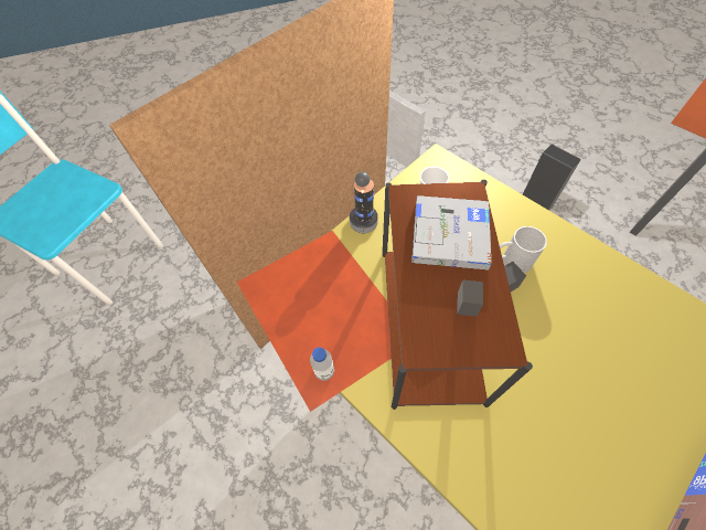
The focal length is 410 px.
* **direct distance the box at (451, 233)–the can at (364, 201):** 35.7cm
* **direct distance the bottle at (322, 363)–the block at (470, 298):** 37.3cm
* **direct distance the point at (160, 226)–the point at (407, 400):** 187.4cm
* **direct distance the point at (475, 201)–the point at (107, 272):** 201.7cm
